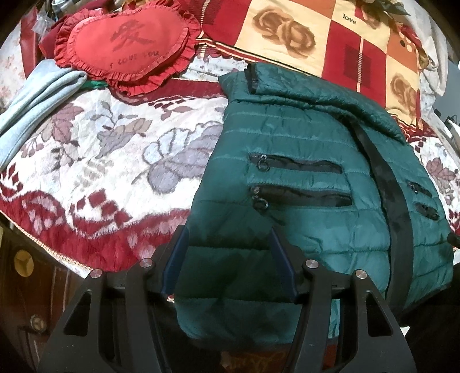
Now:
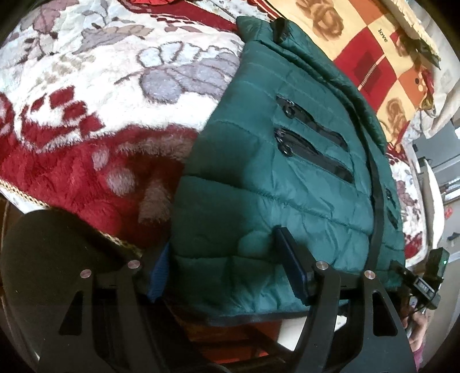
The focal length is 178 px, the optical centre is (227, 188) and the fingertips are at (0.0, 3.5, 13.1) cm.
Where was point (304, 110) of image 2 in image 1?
[278, 156]
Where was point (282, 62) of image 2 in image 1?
[258, 113]
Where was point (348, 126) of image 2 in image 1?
[339, 144]
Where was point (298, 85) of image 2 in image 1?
[275, 129]
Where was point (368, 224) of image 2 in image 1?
[378, 240]
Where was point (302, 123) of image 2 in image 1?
[280, 169]
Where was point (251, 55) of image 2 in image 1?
[227, 121]
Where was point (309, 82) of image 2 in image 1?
[290, 118]
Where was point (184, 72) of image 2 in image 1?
[178, 161]
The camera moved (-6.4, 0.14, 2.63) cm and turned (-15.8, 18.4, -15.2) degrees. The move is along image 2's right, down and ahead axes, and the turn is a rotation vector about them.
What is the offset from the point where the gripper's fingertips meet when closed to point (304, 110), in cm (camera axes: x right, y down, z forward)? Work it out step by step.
Match in image 1: (278, 156)
Lens distortion: too large to triangulate
Depth ≈ 15.7 cm
Right of the camera ≈ 7.8 cm
Down from the camera ≈ -7.9 cm
Offset = (right, down, depth) − fingertips = (7.8, -7.9, 15.7) − (0.0, 3.5, 13.1) = (7.8, -11.4, 2.6) cm
Would closing now pinch that exact spot? no
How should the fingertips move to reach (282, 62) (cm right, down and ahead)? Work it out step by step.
Match in image 1: (258, 113)
Lens distortion: too large to triangulate
Depth ≈ 18.2 cm
Right of the camera ≈ 7.2 cm
Down from the camera ≈ -16.5 cm
Offset = (right, down, depth) − fingertips = (7.2, -16.5, 18.2) − (0.0, 3.5, 13.1) = (7.2, -20.0, 5.1) cm
Would closing now pinch that exact spot? no
